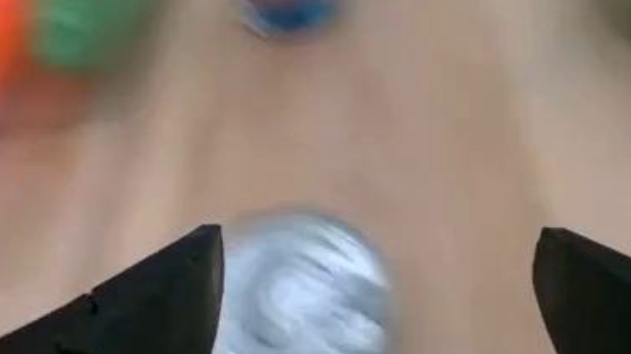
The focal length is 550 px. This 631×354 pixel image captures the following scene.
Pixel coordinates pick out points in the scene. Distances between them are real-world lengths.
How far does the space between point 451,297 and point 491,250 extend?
0.030 metres

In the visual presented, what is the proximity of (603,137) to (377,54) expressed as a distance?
141mm

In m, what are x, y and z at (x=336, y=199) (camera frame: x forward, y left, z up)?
(0.289, -0.011, -0.012)

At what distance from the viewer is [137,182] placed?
325mm

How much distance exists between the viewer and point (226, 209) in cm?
30.0

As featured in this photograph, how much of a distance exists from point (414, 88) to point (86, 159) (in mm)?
207

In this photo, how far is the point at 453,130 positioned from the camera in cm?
29.9

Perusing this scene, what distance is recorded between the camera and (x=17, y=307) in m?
0.292

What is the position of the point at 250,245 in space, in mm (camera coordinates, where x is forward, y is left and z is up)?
(243, 29, -30)

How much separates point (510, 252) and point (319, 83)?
0.509 feet

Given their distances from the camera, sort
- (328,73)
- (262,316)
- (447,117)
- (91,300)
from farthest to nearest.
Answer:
1. (328,73)
2. (447,117)
3. (262,316)
4. (91,300)

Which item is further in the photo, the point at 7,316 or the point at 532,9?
the point at 532,9

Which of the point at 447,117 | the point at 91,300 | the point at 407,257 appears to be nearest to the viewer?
the point at 91,300

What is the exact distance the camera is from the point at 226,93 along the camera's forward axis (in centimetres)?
35.3

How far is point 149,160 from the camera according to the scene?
0.334m

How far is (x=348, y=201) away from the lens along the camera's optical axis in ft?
0.940

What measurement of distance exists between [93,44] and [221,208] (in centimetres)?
14.9

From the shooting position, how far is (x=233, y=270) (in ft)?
0.780

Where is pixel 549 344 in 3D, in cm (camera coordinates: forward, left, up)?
(22.6, -9.7, -6.9)

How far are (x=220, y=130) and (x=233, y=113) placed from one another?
15 millimetres

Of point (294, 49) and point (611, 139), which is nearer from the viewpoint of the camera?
point (611, 139)

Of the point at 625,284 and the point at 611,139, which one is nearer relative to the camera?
the point at 625,284

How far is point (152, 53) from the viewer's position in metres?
0.394
